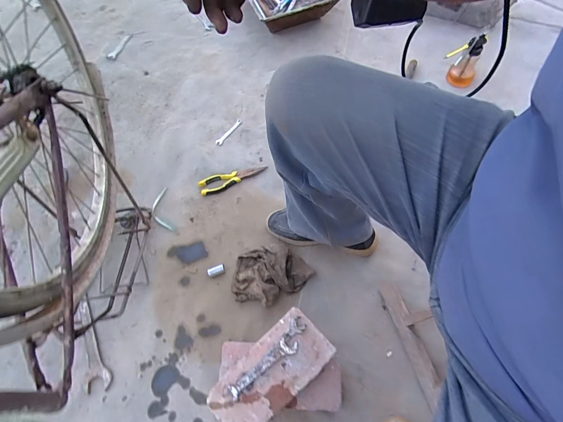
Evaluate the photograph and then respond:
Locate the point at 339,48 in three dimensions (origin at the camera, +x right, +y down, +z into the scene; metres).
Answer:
(0.210, -0.588, 1.172)

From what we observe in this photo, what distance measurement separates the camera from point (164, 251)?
79.6 cm

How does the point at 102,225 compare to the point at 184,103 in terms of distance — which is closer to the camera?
the point at 102,225

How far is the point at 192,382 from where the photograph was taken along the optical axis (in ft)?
2.219

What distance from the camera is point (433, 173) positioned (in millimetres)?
364

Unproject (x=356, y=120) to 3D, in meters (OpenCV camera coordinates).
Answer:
(0.086, -0.103, 0.372)

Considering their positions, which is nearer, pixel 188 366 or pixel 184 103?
pixel 188 366

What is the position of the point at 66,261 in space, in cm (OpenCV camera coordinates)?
(-32.8, 7.8, 49.6)

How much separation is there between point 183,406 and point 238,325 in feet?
0.610

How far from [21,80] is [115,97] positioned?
63.1 centimetres

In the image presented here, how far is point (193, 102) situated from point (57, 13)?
43.7cm

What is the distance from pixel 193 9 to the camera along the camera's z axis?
0.983 feet

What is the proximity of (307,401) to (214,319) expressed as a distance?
0.258 m

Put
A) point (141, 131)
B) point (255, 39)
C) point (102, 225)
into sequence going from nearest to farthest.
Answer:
point (102, 225) → point (141, 131) → point (255, 39)

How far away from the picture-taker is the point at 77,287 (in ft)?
1.961

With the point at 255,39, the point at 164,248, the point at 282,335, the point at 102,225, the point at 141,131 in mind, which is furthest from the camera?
the point at 255,39

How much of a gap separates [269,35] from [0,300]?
3.548 ft

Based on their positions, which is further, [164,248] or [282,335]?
[164,248]

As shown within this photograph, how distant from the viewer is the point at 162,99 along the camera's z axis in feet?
3.428

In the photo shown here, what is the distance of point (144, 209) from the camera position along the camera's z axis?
2.811 ft

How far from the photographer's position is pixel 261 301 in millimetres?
721

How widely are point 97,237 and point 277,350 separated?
42.3 centimetres

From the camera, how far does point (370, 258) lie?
78.3cm
